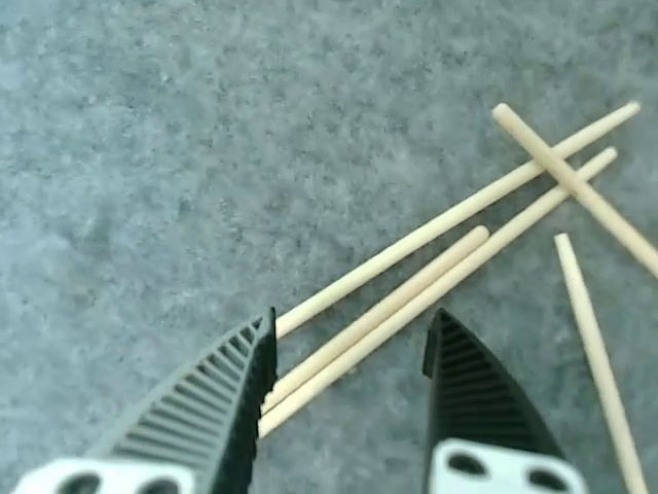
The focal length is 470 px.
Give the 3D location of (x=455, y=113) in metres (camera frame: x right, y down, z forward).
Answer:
(0.044, -0.043, 0.154)

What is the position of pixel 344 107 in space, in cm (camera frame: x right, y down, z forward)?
(0.7, -4.4, 15.2)

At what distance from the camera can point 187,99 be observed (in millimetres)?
149

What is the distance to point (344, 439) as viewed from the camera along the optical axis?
0.16 metres

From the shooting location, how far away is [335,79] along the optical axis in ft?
0.50

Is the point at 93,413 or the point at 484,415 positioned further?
the point at 93,413

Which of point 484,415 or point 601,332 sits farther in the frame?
point 601,332

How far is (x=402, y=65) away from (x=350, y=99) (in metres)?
0.02

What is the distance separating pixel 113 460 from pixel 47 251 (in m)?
0.10

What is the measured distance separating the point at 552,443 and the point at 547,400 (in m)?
0.09

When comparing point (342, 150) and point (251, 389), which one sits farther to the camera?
point (342, 150)

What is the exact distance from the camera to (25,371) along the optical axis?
0.16 meters

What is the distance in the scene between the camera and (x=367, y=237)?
0.516 feet

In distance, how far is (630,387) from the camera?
0.16 m

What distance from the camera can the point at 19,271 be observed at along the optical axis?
0.15 meters

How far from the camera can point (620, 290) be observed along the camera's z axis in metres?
0.16

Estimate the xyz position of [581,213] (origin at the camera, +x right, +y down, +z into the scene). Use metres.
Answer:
(0.085, -0.010, 0.154)

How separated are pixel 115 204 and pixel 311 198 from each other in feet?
0.21

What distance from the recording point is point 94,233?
15.3 cm

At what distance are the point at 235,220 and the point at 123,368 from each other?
0.209 ft

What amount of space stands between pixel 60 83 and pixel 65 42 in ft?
0.04
